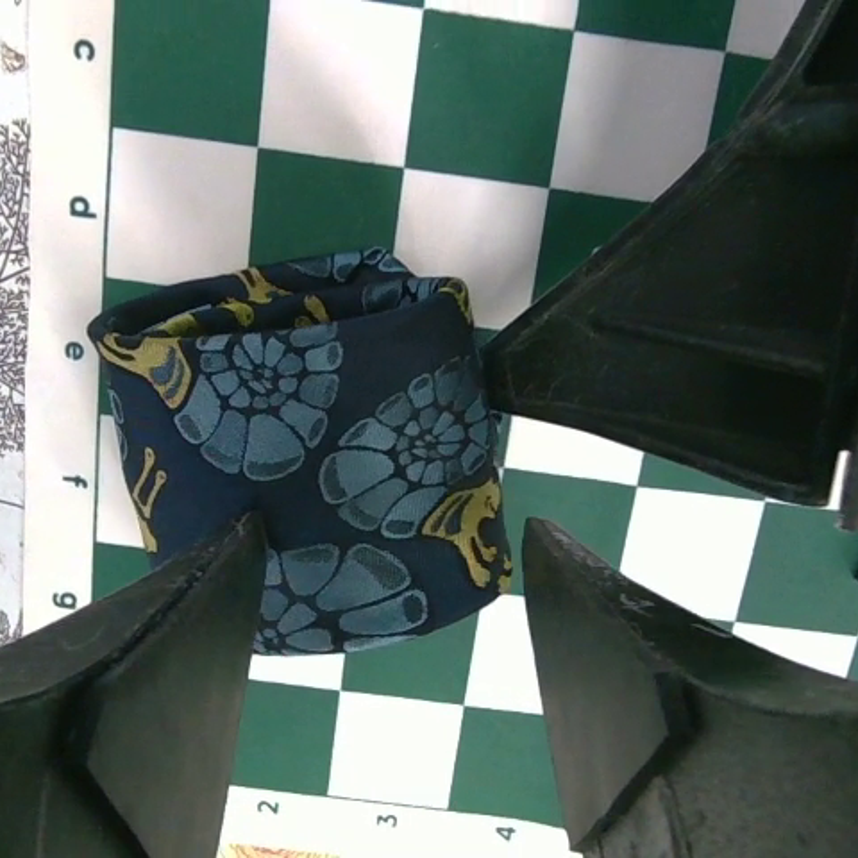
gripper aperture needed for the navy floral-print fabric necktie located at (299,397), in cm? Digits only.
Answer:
7.1
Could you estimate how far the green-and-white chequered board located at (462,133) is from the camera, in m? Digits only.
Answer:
0.191
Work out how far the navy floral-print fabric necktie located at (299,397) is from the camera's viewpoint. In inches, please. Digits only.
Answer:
5.3
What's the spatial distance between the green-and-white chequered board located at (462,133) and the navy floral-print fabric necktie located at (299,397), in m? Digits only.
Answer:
0.096
